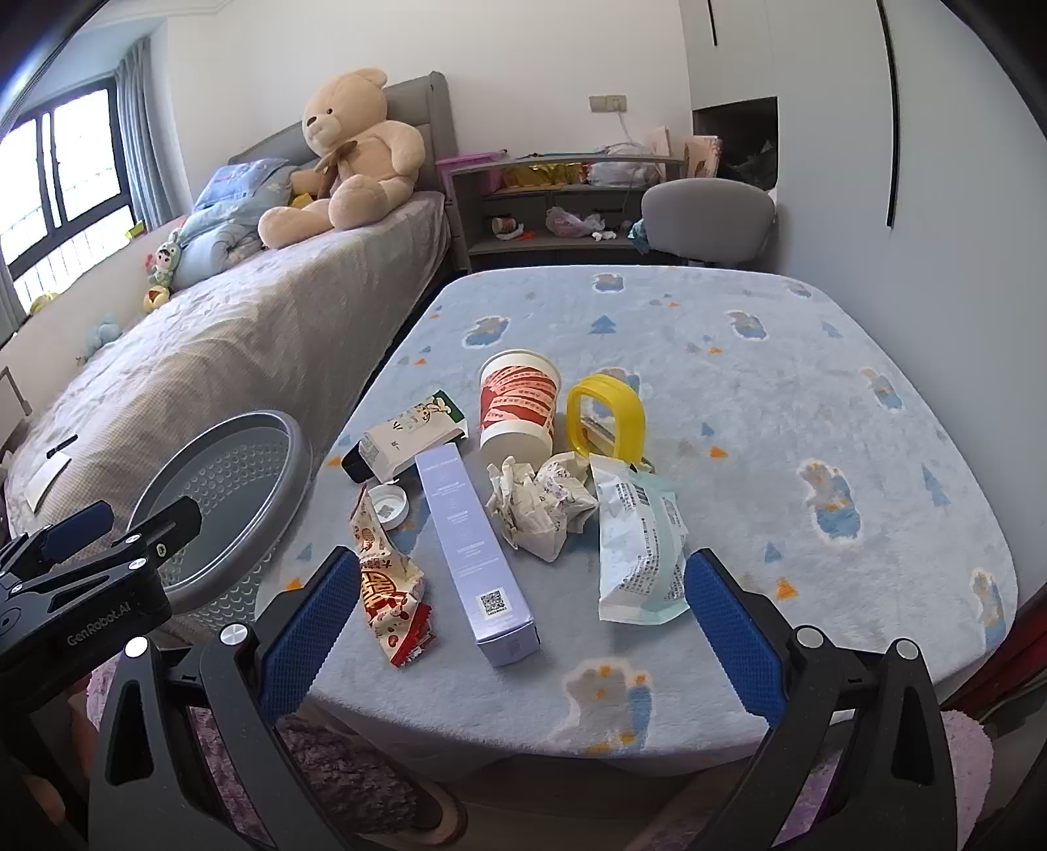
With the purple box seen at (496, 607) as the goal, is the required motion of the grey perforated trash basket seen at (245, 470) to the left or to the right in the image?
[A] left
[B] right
B

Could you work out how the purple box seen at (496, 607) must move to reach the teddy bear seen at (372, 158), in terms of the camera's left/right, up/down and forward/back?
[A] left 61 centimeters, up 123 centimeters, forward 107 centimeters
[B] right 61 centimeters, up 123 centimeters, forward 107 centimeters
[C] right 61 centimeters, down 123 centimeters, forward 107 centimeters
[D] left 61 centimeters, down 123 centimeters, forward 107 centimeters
A

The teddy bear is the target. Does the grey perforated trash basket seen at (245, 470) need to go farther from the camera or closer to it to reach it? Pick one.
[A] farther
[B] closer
A

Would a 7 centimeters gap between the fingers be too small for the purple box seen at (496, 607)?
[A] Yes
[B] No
B

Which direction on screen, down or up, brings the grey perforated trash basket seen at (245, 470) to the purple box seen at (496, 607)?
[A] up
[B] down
B

